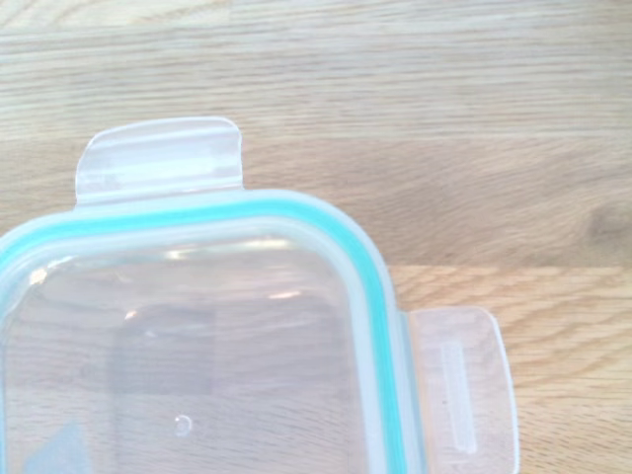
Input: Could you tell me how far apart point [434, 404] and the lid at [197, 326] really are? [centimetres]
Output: 9.7
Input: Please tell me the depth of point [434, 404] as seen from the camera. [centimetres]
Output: 22.4
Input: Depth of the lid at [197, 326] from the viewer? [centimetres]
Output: 23.4
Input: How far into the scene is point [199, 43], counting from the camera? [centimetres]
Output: 25.3
